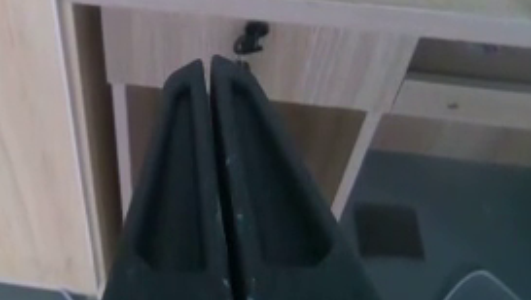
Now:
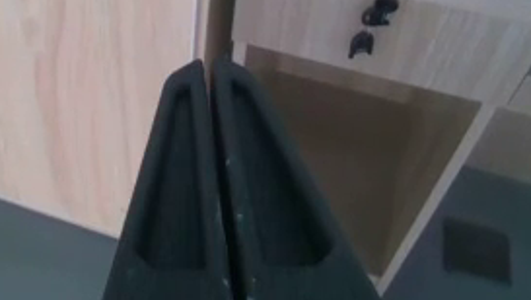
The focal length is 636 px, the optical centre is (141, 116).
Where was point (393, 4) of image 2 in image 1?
[263, 29]
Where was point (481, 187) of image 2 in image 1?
[384, 167]
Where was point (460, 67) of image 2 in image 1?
[339, 80]
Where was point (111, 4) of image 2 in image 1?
out of view
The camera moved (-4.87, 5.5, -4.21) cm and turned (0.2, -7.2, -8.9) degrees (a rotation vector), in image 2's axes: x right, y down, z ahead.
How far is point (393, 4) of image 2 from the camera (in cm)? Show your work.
Match in image 1: (263, 29)
Lens distortion: small
Corrected for the turn = (263, 29) rotated by (-0.2, 7.2, 8.9) degrees = (360, 55)
Parallax in y = 55 - 4 = 51 px
Pixels from centre = 55 - 116 = -61 px
Depth = (focal length * move down - pixels from centre * move ahead) / parallax = (636 * 5.5 - (-61) * (-4.21)) / 51 = (3498 - 256.81) / 51 = 3241.19 / 51 = 63.6 cm
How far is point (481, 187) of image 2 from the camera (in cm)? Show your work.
Match in image 1: (384, 167)
Lens distortion: small
Corrected for the turn = (384, 167) rotated by (-0.2, 7.2, 8.9) degrees = (469, 218)
Parallax in y = 218 - 187 = 31 px
Pixels from centre = 218 - 116 = 102 px
Depth = (focal length * move down - pixels from centre * move ahead) / parallax = (636 * 5.5 - 102 * (-4.21)) / 31 = (3498 - (-429.42)) / 31 = 3927.42 / 31 = 126.7 cm
